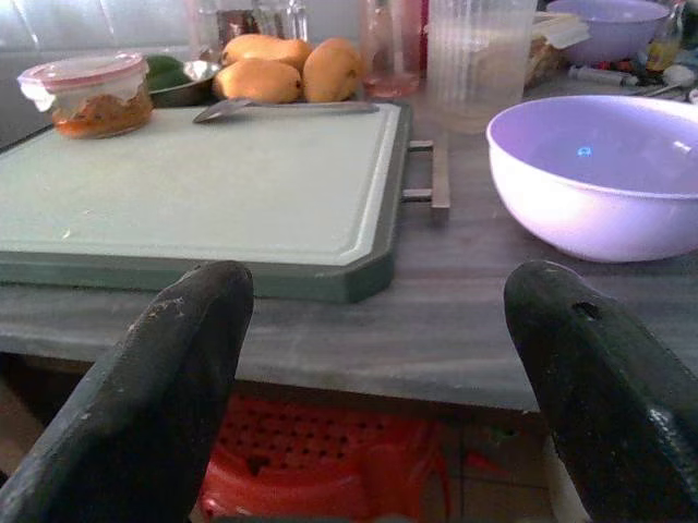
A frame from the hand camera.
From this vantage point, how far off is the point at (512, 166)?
Around 21.9 cm.
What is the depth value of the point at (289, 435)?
That's 47.6 cm.
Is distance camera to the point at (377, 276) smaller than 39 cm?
yes
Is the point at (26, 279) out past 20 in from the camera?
no
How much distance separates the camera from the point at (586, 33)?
I'd say 47.6 cm.
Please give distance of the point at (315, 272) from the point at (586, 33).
Around 44.9 cm.
